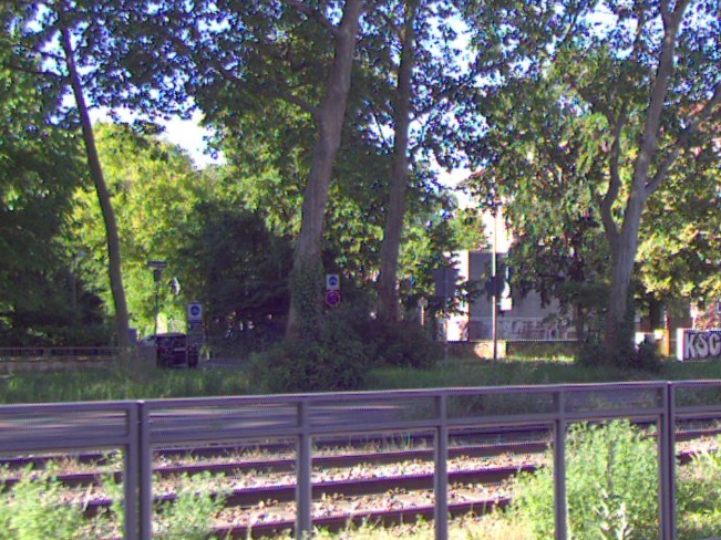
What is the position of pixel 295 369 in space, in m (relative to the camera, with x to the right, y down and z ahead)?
(-1.34, 1.96, 22.36)

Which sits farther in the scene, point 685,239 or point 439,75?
point 685,239

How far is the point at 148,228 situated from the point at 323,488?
48.9 metres

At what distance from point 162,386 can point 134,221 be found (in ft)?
134

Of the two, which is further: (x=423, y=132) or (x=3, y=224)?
(x=3, y=224)

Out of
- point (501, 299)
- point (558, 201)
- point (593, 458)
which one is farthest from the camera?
point (501, 299)

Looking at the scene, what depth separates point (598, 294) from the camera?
33.1m

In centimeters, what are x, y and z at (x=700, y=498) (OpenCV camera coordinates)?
(228, 147, 725)

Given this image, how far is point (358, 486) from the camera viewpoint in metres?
9.68

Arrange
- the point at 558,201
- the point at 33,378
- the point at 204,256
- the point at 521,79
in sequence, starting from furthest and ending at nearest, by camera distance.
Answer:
the point at 558,201 → the point at 204,256 → the point at 521,79 → the point at 33,378

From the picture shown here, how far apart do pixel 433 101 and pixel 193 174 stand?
32293 mm

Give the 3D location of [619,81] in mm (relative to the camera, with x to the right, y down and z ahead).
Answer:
(7125, -4984, 30026)

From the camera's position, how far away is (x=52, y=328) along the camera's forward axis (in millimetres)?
36130

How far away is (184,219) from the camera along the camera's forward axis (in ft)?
183

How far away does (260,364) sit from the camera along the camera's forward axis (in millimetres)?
21896

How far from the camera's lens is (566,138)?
220 ft

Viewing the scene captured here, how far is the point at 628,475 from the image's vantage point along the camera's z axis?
5838mm

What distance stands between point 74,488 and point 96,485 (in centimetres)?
19

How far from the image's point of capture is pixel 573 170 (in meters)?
64.2

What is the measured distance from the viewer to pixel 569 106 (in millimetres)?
61522

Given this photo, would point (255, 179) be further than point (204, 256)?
No

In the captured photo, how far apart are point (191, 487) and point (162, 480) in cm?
41

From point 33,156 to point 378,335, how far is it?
14847 millimetres
